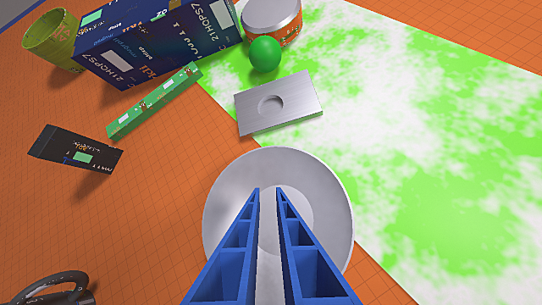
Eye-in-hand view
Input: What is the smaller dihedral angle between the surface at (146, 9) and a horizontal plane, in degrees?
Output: 0
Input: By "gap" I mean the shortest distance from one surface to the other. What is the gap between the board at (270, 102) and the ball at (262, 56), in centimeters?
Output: 1.4
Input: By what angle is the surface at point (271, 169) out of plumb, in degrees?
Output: 48
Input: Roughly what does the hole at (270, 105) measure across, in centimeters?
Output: 3.2
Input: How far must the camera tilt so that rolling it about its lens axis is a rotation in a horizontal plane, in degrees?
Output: 25
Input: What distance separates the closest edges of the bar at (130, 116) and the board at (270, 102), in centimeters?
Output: 7.7
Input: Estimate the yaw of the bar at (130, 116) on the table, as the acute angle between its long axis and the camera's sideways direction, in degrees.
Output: 35
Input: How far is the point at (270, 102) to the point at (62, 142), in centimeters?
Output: 24.6
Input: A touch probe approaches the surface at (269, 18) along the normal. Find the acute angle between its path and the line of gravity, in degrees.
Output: 0
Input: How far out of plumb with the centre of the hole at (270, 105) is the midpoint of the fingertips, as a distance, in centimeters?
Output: 11.9
